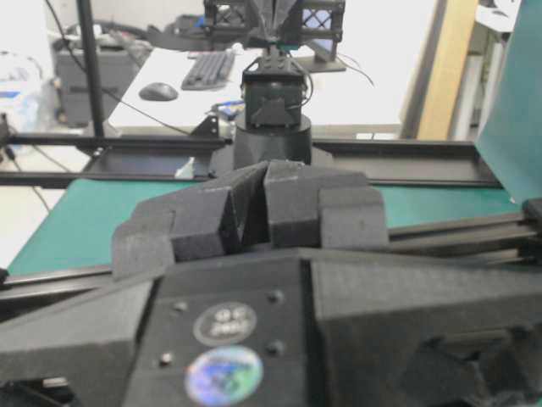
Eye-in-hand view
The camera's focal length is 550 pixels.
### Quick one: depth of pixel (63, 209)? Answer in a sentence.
The estimated depth of pixel (63, 209) from the camera is 677 millimetres.

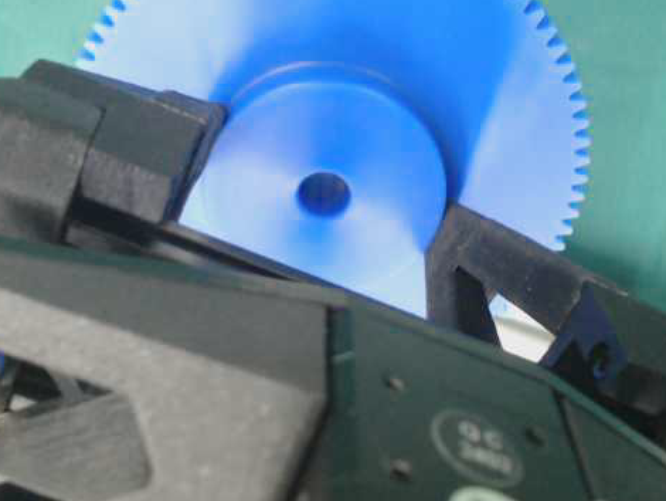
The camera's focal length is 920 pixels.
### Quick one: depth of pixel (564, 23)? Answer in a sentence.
The estimated depth of pixel (564, 23) from the camera is 288 millimetres.

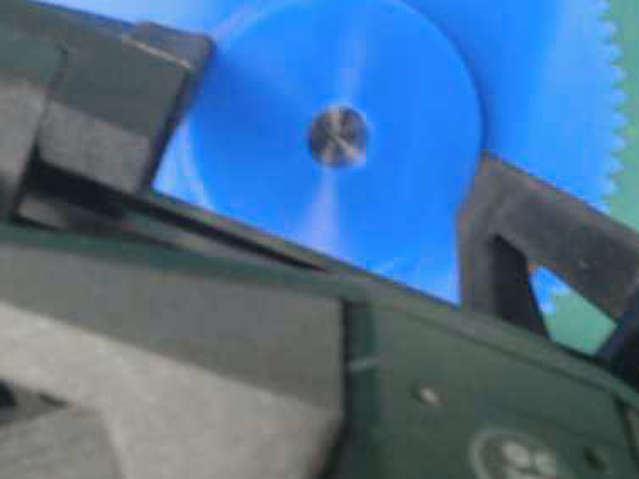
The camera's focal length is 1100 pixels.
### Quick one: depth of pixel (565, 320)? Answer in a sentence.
The estimated depth of pixel (565, 320) from the camera is 286 millimetres.

